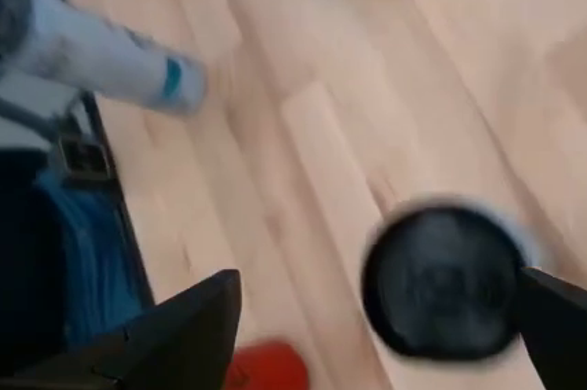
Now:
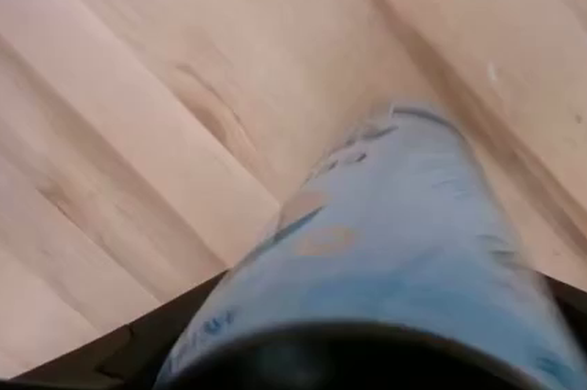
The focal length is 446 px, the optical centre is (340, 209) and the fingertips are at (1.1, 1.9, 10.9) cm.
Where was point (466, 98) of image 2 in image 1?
[533, 207]
